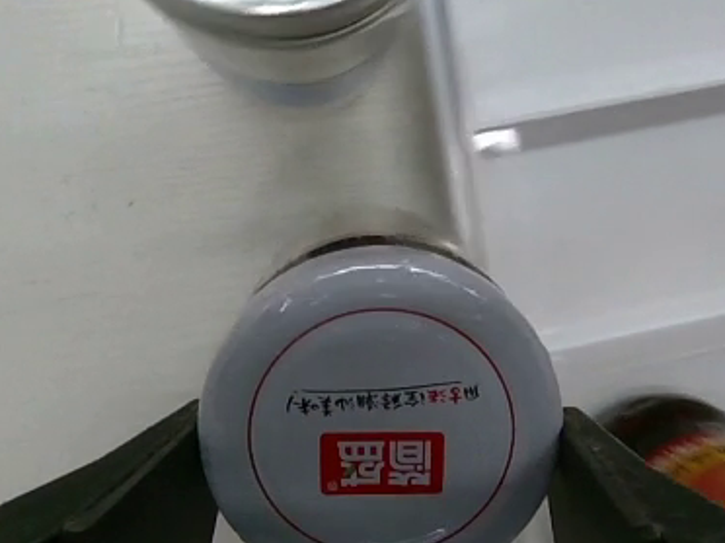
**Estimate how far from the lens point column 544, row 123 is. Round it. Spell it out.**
Ten inches.

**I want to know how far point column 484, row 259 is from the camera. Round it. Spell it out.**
Ten inches.

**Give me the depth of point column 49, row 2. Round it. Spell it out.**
Ten inches.

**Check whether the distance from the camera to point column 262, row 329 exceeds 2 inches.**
Yes.

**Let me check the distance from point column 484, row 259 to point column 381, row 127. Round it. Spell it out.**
Two inches.

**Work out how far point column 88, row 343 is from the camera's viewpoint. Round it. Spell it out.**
Ten inches.

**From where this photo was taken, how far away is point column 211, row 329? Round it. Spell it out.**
Ten inches.

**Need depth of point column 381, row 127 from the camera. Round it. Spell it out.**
Ten inches.

